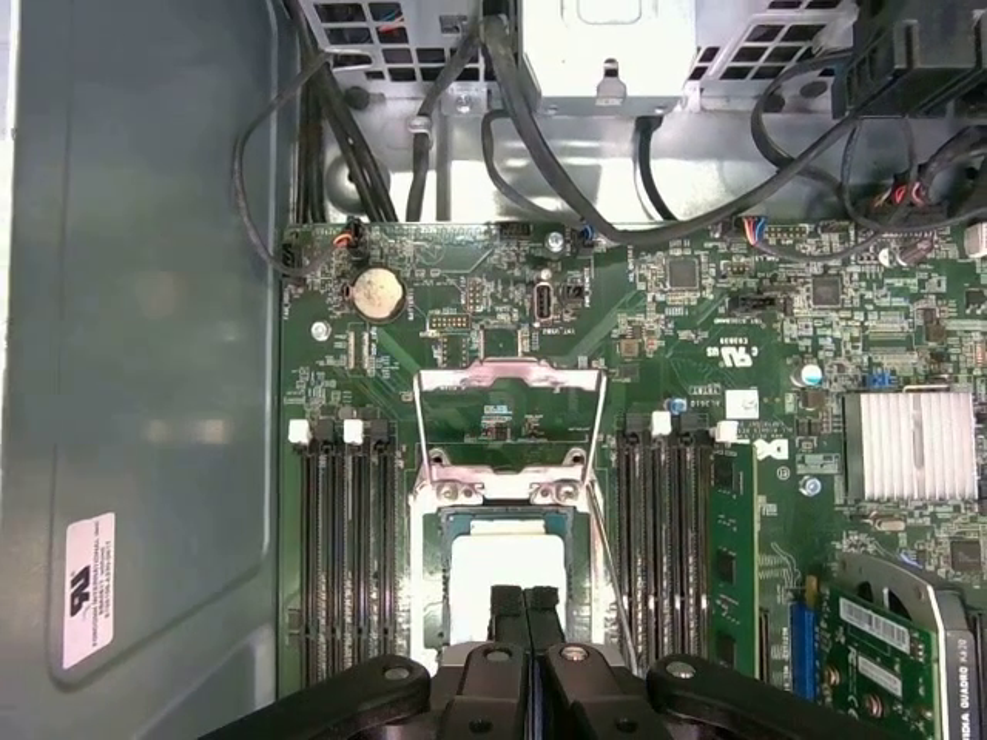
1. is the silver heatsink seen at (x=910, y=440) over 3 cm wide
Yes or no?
Yes.
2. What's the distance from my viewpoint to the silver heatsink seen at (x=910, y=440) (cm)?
Roughly 23.1 cm.
